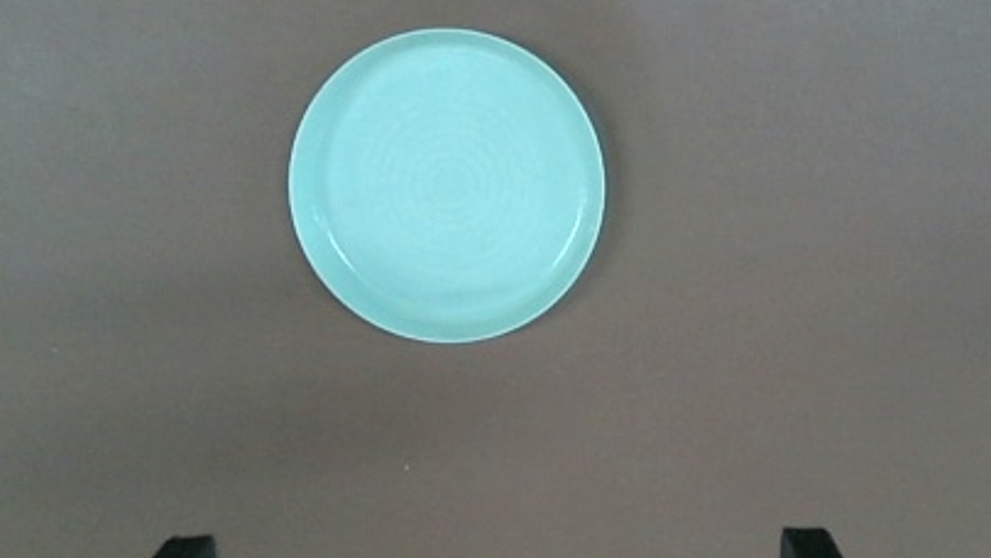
Question: Quick one: is the plate at <446, 155> under 9 centimetres wide?
Answer: nope

Question: From where this photo was taken, how far away is the plate at <446, 155>, in centimeters? Number only.
Answer: 56.3

